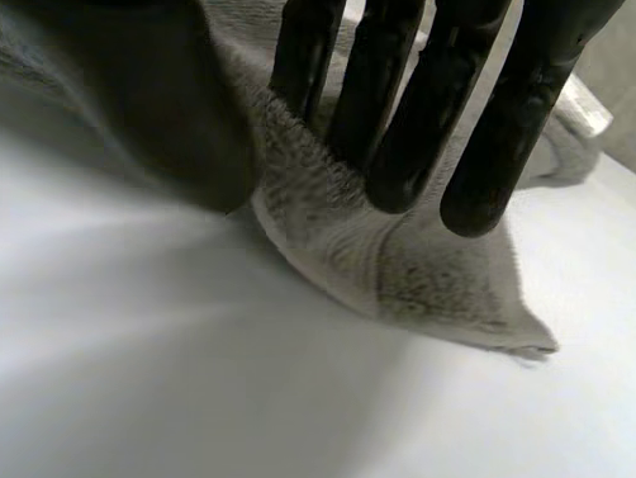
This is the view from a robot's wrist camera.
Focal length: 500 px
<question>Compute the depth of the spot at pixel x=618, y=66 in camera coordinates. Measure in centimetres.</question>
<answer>About 53 centimetres</answer>
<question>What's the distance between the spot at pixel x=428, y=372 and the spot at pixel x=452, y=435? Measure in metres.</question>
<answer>About 0.02 metres</answer>
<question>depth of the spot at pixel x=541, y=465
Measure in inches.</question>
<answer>About 5 inches</answer>
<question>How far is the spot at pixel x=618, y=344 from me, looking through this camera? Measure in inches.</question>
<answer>About 8 inches</answer>
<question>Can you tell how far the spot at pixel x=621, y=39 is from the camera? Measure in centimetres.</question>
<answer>About 53 centimetres</answer>
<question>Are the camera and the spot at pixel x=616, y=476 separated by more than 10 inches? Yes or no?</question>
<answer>No</answer>
